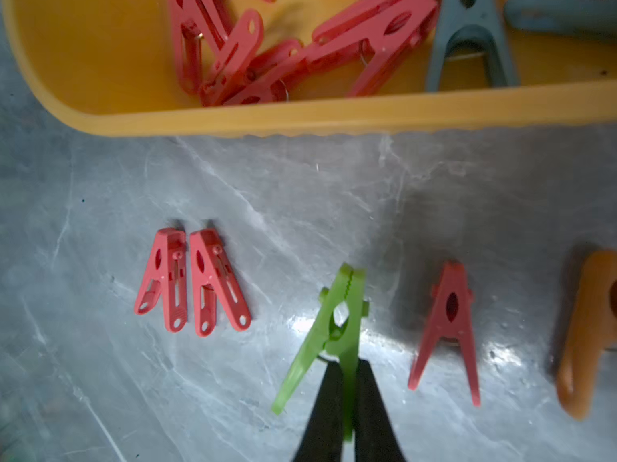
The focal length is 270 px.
Depth comparison of point (166, 387) and point (258, 406): the farther is point (166, 387).
From the viewpoint of this photo, point (198, 200) is 164mm away.
The distance separating point (198, 200) and point (59, 315) is roughly 156mm.
Point (324, 191) sits 132mm from the camera.
The distance from point (275, 226) to point (166, 387) is 130mm.
From the camera's viewpoint, the closer of point (59, 315) and point (275, 226) is point (275, 226).
Measured from the camera, point (561, 179) is 93mm away.
